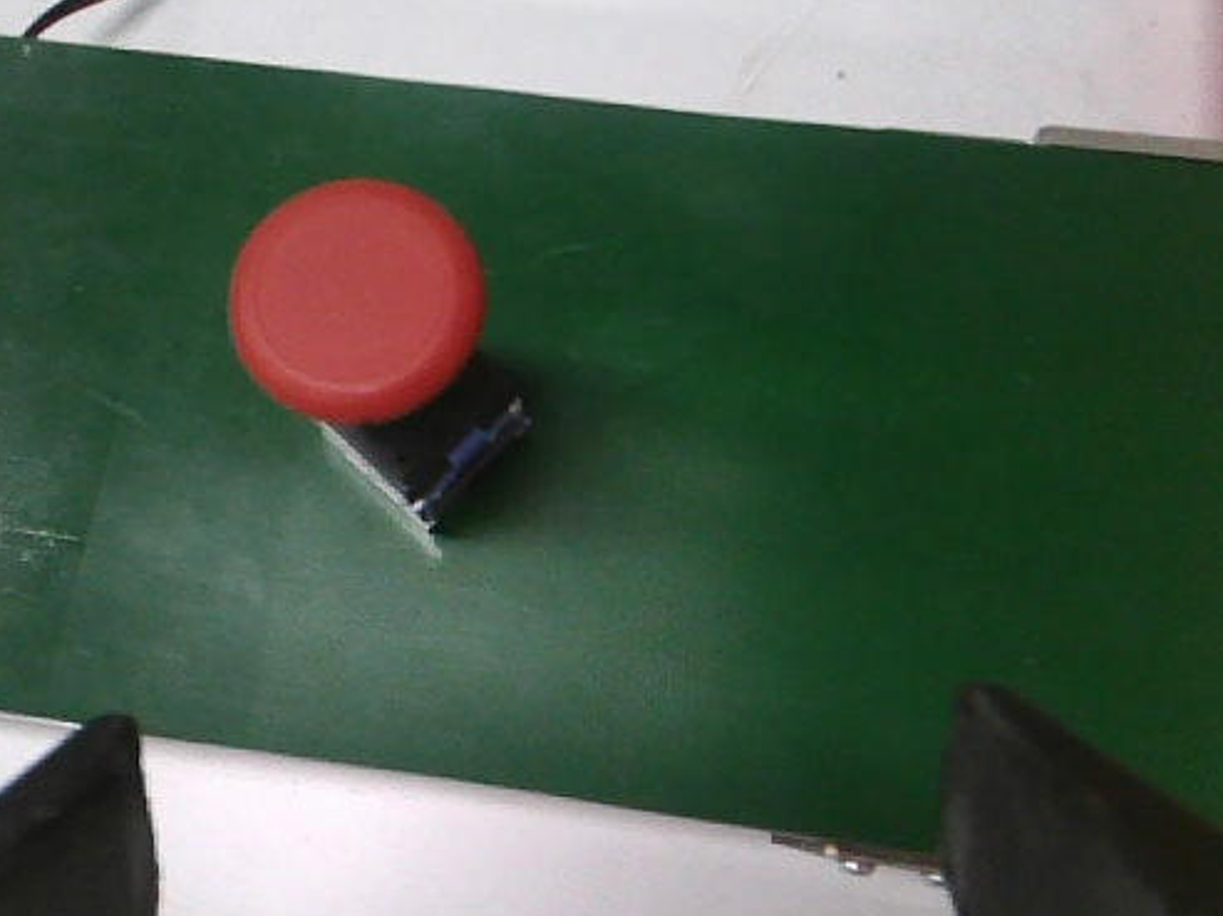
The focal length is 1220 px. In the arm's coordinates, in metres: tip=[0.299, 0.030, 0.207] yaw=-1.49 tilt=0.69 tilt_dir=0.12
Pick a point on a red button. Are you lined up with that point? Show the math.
Red button: pixel (358, 299)
Spot straight below the gripper: (596, 848)
Error right in the picture ~ -0.029 m
Error up in the picture ~ 0.073 m
Picture right, in the arm's axes = (cos(yaw), sin(yaw)) = (cos(-1.49), sin(-1.49)) = (0.081, -0.997)
Picture up, in the arm's axes = (-sin(yaw), cos(yaw)) = (0.997, 0.081)
Move = error right * picture right + error up * picture up = -0.029 * (0.081, -0.997) + 0.073 * (0.997, 0.081) = (0.070, 0.035) m
New position = tip + move = (0.299, 0.030) + (0.070, 0.035) = (0.369, 0.065) m
Distance to move = sqrt(0.070**2 + 0.035**2) = 0.078 m
Lined up (within 0.02 m)? 0.078 >= 0.02, so no
